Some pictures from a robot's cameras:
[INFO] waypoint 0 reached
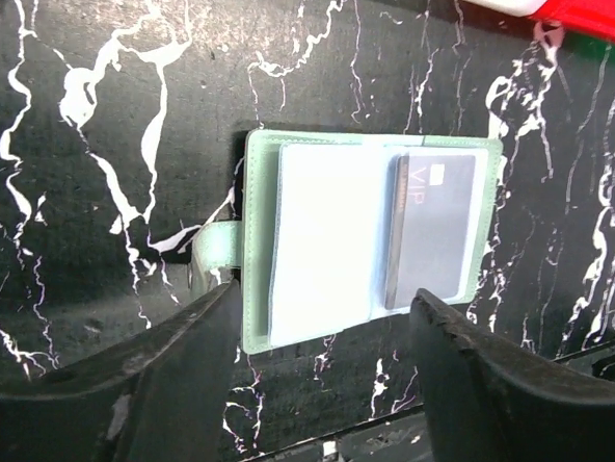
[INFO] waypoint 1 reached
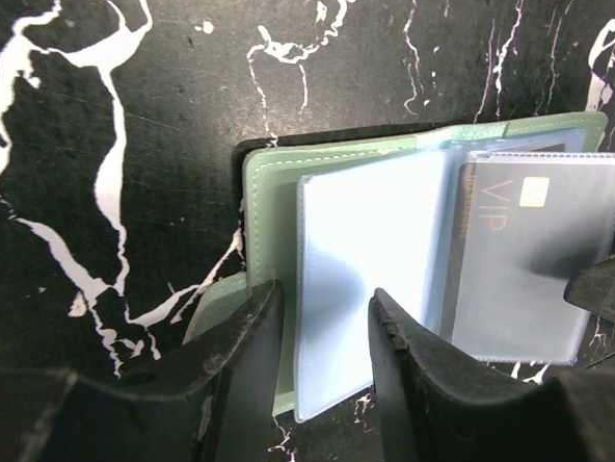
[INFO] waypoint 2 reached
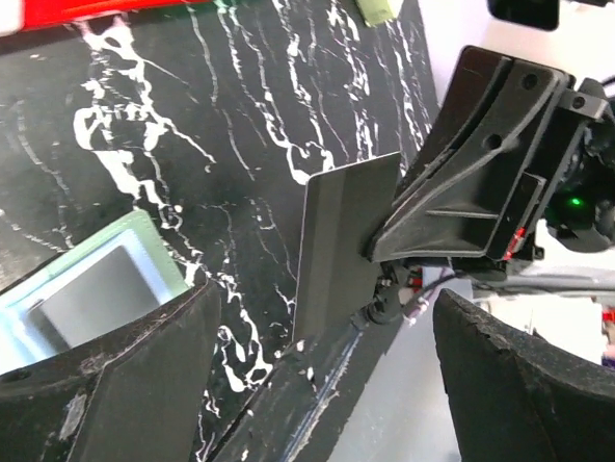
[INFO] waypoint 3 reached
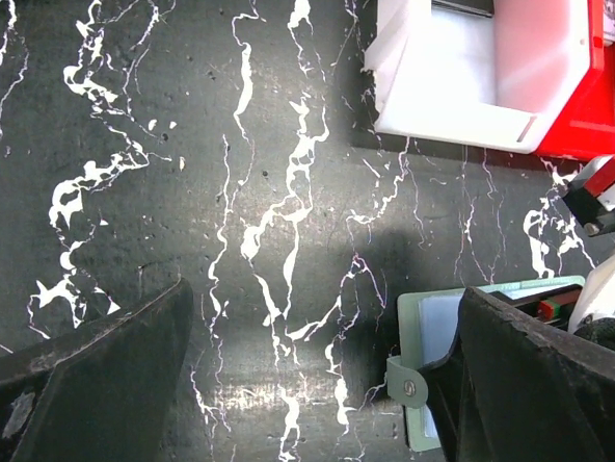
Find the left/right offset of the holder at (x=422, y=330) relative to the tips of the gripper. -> My estimate is 6.5 cm to the right.
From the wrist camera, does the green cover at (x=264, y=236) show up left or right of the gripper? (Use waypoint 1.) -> Pretty sure it's left.
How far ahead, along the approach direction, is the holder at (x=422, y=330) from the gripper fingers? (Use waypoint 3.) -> Roughly 6.5 cm ahead of the tips.
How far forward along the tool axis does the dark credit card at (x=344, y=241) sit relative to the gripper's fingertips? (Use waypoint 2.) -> 4.2 cm forward.
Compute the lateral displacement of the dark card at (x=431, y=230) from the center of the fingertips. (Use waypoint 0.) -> 5.9 cm to the right.
